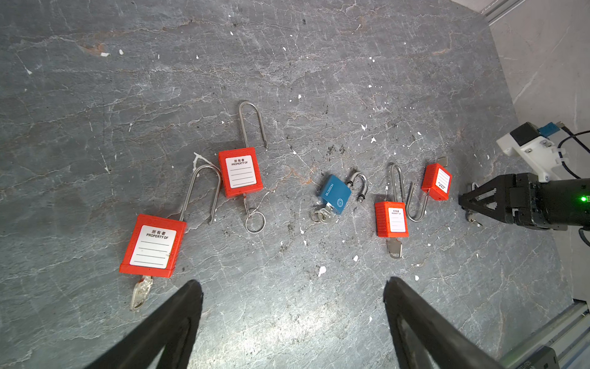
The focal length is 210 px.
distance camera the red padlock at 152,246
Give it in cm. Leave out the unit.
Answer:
17.7
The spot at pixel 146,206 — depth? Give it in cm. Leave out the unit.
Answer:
19.8
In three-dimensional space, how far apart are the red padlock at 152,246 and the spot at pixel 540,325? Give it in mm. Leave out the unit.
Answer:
667
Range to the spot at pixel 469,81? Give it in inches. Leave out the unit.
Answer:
18.7
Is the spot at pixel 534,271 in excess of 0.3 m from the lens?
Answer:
yes
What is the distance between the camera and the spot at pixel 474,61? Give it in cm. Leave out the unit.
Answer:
50.5
